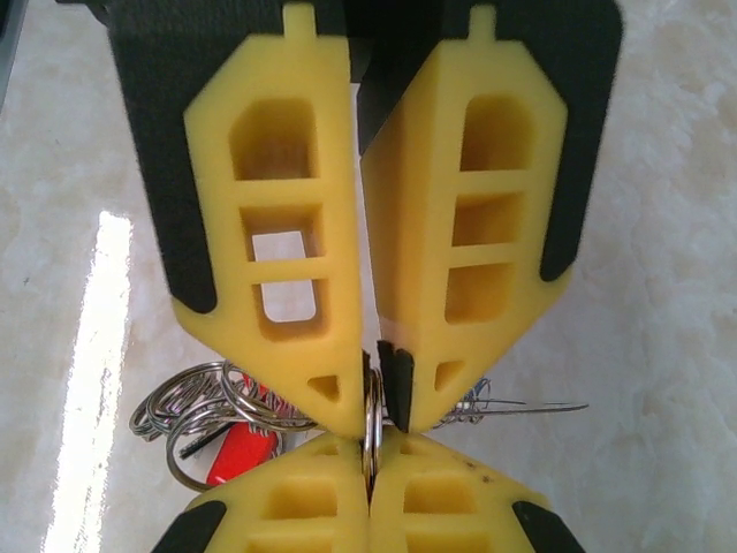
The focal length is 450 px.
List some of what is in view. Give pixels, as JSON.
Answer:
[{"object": "thin metal ring", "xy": [370, 419]}]

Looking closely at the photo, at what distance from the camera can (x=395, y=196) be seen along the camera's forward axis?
0.08 metres

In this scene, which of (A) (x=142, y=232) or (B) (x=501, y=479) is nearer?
(B) (x=501, y=479)

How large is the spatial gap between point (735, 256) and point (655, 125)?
4.28 inches

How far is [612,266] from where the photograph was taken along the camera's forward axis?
0.29 meters

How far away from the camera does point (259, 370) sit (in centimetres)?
6.7

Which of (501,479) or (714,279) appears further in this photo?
(714,279)

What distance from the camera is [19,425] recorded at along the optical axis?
210 millimetres

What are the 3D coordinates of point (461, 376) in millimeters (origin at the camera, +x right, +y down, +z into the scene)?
(15, 16, 76)

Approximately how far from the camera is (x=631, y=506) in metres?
0.25

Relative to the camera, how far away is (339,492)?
0.07 m

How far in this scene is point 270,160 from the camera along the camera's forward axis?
0.228 ft

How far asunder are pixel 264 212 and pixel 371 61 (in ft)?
0.17

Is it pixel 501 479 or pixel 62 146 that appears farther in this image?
pixel 62 146

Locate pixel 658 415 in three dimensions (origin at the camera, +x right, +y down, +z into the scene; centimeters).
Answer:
(17.1, 7.9, 26.5)

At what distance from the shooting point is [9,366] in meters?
0.22

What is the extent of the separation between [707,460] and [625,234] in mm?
143

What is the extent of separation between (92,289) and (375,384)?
211 millimetres
